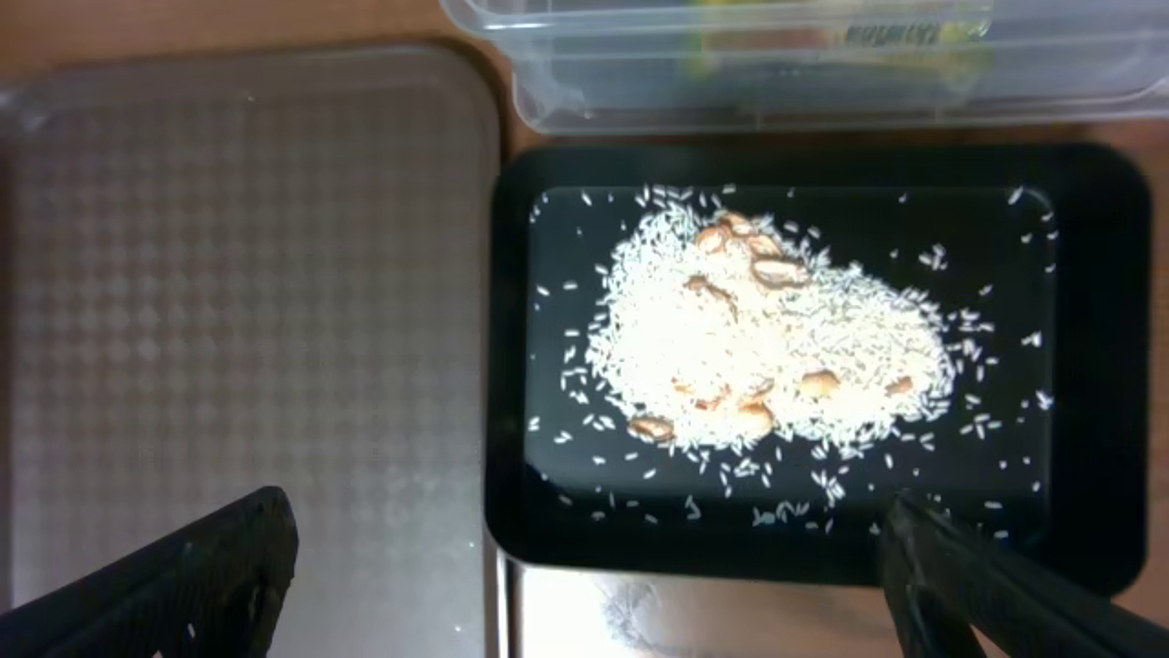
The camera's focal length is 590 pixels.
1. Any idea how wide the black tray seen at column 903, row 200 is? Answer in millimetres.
I'd say 187 mm.
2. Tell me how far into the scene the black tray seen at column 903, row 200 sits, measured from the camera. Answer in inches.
10.9 in, roughly.
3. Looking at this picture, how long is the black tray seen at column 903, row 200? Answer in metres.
Maybe 0.272 m.
